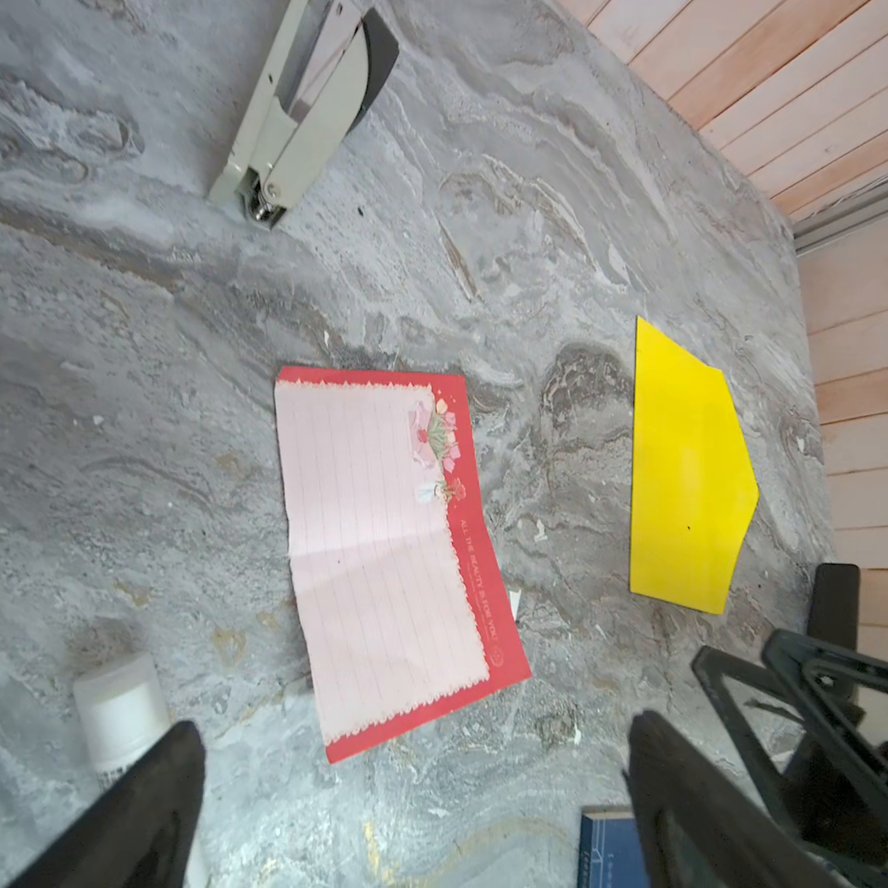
Seen in the photo, is the yellow envelope at (693, 479) positioned left or right of the beige stapler at (284, 143)?
Answer:
Right.
In the picture, does the path from the beige stapler at (284, 143) to the yellow envelope at (693, 479) go down or up?
Answer:
Down.
With respect to the yellow envelope at (693, 479), where is the beige stapler at (284, 143) in depth from the camera: farther or closer?
Answer:
Closer.
